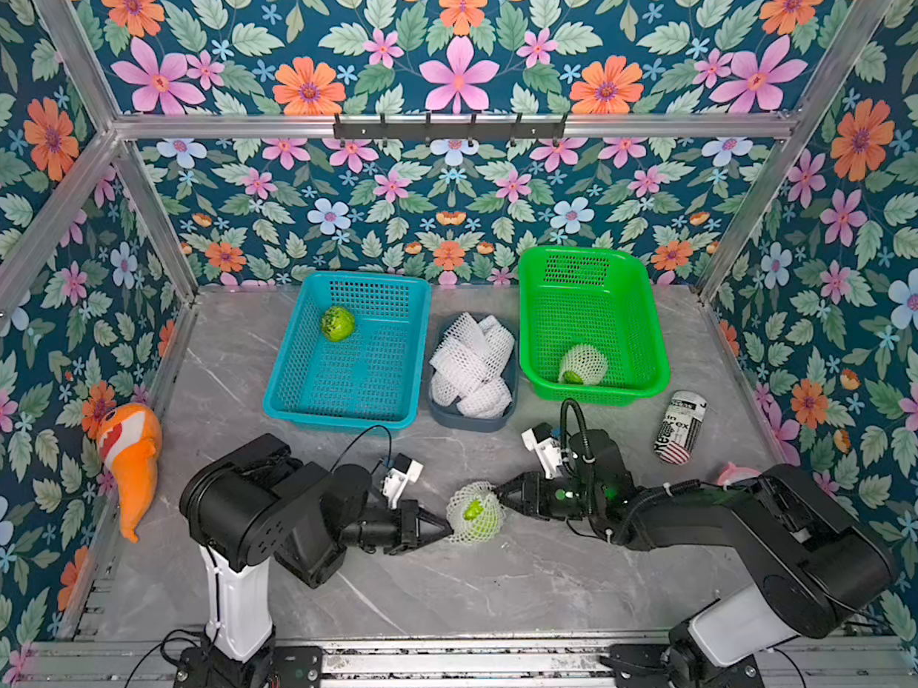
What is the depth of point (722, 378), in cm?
108.5
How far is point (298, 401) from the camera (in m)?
1.019
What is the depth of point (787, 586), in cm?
46.1
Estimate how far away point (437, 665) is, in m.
0.765
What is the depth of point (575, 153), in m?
1.013
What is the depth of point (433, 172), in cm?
104.2
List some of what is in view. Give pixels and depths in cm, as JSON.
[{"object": "white foam net sleeve", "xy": [592, 365], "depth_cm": 99.9}, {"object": "grey foam net tray", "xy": [510, 372], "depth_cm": 104.7}, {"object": "orange clownfish plush toy", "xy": [130, 438], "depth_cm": 90.1}, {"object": "black hook rail", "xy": [383, 129], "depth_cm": 93.9}, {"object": "green custard apple back", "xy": [339, 325], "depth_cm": 108.7}, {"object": "green plastic basket", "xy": [590, 331], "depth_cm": 113.7}]
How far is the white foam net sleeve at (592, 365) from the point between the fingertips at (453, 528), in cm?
39.1
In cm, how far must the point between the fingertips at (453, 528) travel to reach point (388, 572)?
12.0
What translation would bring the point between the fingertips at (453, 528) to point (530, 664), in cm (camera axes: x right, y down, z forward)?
10.3, 16.1, -9.1
